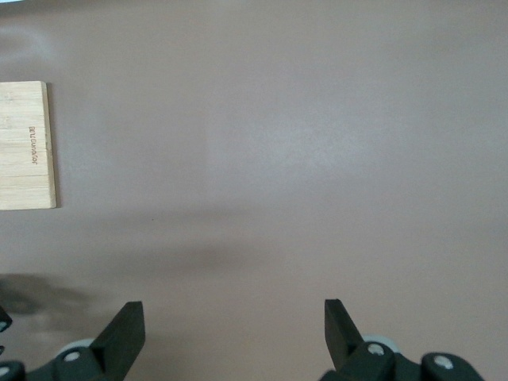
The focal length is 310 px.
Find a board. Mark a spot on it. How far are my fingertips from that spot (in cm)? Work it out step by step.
Where the fingertips would meet: at (235, 303), depth ≈ 16.4 cm
Board: at (27, 174), depth ≈ 56.6 cm
Ahead = object depth − fingertip depth = 56.6 − 16.4 = 40.2 cm
Right of the fingertips ≈ -41.5 cm
Down from the fingertips ≈ -9.2 cm
Total distance = √(ahead² + right² + down²) = √(40.2² + (-41.5)² + (-9.2)²) = 58.5 cm
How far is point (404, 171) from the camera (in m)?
0.577
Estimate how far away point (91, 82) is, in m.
0.571
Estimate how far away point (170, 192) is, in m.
0.584
